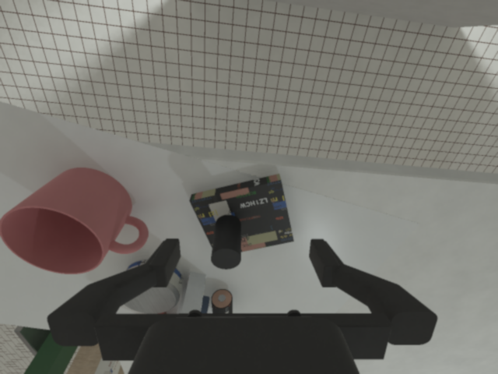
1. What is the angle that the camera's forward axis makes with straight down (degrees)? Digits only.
32
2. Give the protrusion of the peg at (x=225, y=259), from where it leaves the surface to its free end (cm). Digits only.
5
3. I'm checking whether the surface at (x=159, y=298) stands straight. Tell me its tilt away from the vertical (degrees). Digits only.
90
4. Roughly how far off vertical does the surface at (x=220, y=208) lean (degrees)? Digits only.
90
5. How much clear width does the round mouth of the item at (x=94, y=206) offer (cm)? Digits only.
8
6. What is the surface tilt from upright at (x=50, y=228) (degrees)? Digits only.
1
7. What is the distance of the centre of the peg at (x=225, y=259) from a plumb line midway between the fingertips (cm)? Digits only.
8
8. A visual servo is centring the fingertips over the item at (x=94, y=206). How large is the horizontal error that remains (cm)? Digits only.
18
